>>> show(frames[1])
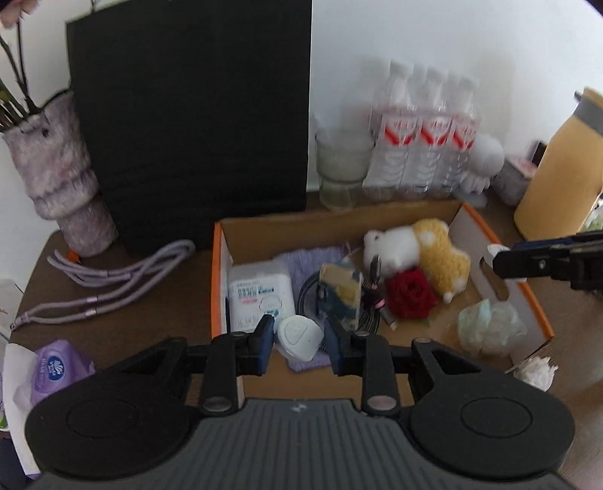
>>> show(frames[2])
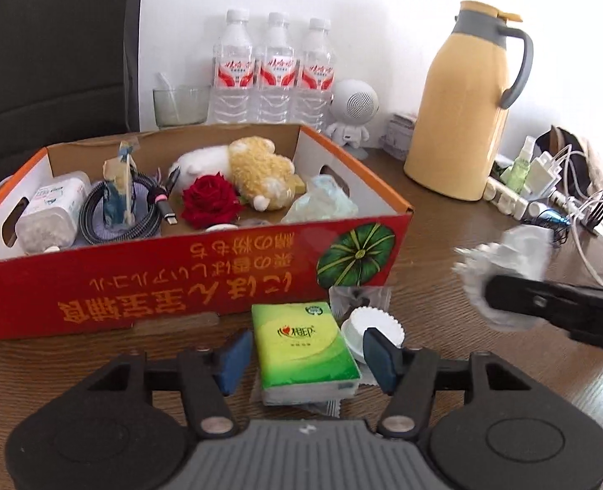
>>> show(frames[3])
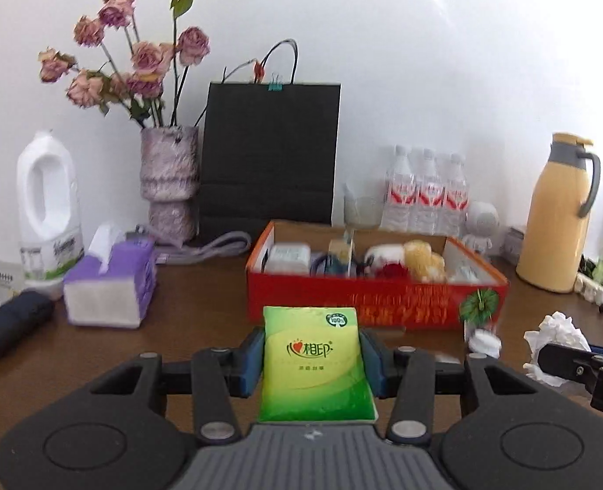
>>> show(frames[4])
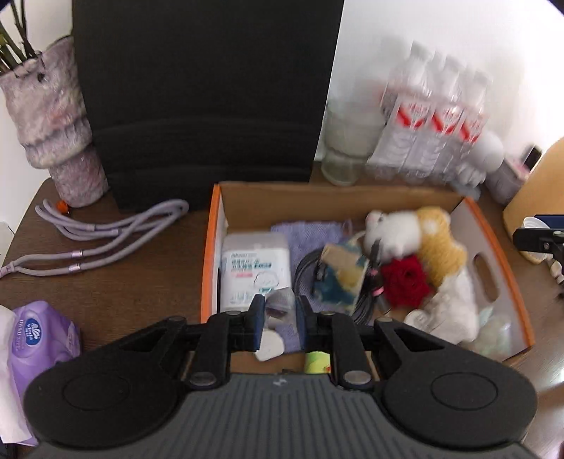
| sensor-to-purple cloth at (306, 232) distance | 300 millimetres. |
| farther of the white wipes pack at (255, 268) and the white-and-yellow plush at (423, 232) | The white-and-yellow plush. |
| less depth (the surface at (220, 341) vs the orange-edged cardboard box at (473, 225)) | The surface at (220, 341). |
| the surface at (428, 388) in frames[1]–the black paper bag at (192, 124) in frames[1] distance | 290 millimetres. |
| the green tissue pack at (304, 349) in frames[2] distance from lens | 141 millimetres. |
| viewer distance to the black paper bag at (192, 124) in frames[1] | 252 millimetres. |
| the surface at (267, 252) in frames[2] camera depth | 178 millimetres. |
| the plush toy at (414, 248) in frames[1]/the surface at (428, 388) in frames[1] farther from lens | The plush toy at (414, 248) in frames[1]. |
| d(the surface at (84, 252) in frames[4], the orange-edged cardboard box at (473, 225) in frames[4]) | 508 millimetres. |
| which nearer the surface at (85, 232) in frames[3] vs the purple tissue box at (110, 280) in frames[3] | The purple tissue box at (110, 280) in frames[3]. |
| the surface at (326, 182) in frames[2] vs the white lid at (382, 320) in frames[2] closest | The white lid at (382, 320) in frames[2]. |
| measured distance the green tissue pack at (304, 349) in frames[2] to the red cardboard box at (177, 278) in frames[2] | 82 millimetres. |
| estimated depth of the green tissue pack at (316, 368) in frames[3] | 125 millimetres. |
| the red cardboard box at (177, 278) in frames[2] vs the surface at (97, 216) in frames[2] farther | The surface at (97, 216) in frames[2]. |
